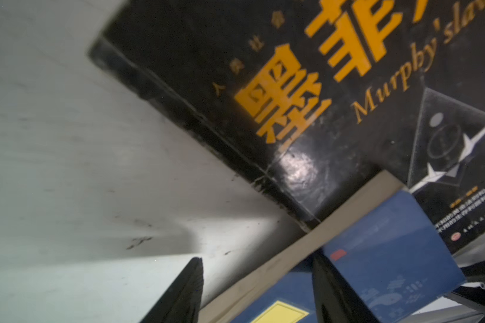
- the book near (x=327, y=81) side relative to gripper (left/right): right
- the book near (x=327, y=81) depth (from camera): 6.7 cm
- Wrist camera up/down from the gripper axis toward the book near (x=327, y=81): up
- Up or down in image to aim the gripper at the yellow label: down
